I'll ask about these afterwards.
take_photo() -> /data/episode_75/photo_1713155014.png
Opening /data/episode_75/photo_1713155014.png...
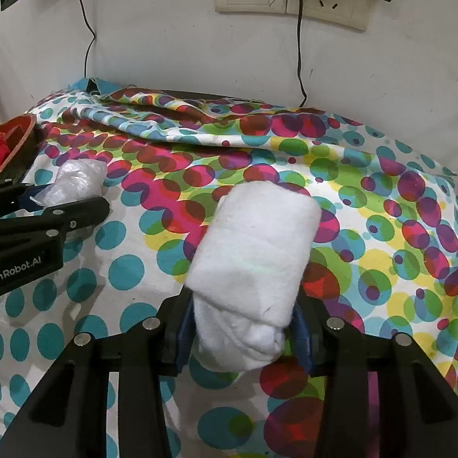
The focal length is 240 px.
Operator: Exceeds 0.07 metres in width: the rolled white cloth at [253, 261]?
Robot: no
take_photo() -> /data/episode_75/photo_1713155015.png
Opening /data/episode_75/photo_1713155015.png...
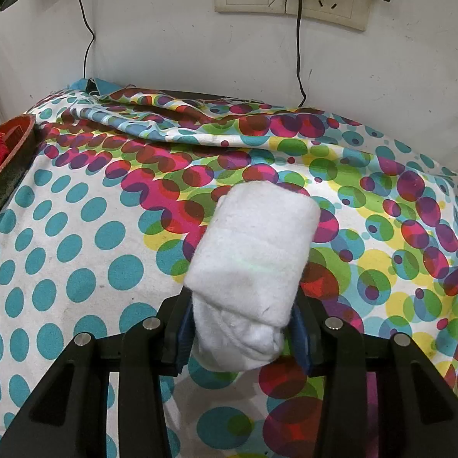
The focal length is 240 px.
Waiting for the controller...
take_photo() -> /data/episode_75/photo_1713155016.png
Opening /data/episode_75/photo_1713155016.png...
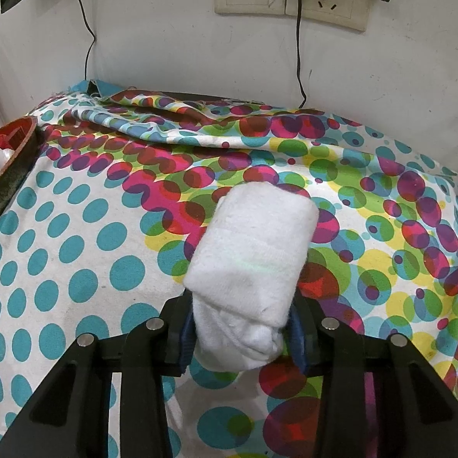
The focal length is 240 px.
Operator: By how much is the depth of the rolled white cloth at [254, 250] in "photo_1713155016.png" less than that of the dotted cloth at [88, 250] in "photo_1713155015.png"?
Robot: 0.056 metres
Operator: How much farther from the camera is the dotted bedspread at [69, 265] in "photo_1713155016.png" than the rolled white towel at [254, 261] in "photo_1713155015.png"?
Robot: 0.051 metres
